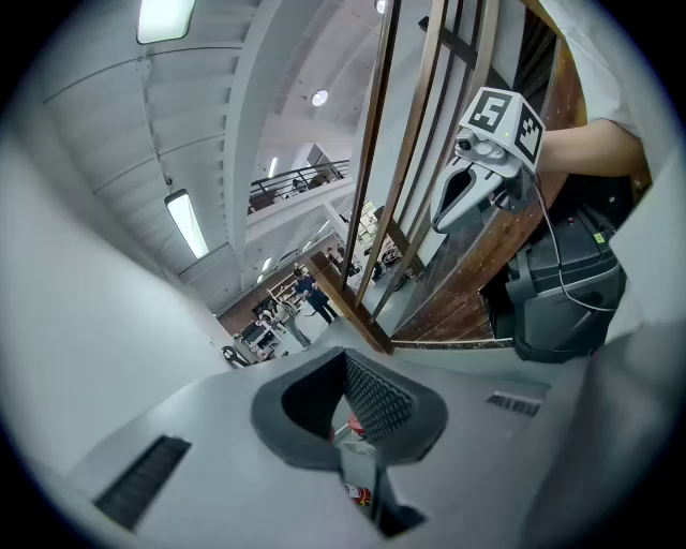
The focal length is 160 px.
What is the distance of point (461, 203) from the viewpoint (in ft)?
0.535

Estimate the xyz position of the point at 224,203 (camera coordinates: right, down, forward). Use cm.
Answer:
(-152.9, -87.9, 172.4)

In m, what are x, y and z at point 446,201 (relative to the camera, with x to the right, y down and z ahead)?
(0.142, -0.097, 0.191)

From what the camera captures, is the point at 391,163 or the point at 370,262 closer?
the point at 370,262

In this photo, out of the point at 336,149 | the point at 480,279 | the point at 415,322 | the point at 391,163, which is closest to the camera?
the point at 480,279

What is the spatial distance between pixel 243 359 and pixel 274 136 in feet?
18.620

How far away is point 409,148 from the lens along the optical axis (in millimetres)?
507

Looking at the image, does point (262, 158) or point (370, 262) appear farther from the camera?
point (262, 158)

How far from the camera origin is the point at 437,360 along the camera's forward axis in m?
1.144

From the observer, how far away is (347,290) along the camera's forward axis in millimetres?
1465

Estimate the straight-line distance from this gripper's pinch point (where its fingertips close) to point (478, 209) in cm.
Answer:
20.0

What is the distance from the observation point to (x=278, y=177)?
368.5 centimetres

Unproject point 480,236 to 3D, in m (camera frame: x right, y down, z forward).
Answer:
(0.661, -0.168, 0.635)

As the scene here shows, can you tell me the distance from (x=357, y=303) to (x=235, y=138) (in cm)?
172.0

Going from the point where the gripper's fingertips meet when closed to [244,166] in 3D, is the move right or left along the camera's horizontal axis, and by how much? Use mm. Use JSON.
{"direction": "left", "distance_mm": 943}

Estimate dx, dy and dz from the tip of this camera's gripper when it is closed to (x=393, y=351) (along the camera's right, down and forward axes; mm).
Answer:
(530, 799, 1475)

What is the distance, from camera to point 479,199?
5.64 inches

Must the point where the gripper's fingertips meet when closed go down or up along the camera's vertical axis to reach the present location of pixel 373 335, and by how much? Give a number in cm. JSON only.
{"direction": "down", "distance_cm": 56.6}

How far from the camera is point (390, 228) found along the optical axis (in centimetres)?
226.7

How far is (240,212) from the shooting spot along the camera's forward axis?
1.843 m

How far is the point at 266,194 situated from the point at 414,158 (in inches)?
127.18

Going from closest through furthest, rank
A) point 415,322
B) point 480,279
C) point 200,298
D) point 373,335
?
point 480,279, point 415,322, point 373,335, point 200,298

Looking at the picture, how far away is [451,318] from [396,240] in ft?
4.964

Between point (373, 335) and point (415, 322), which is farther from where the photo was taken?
point (373, 335)

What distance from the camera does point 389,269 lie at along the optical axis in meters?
3.917

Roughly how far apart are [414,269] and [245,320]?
6021 millimetres

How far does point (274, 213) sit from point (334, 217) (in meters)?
1.593
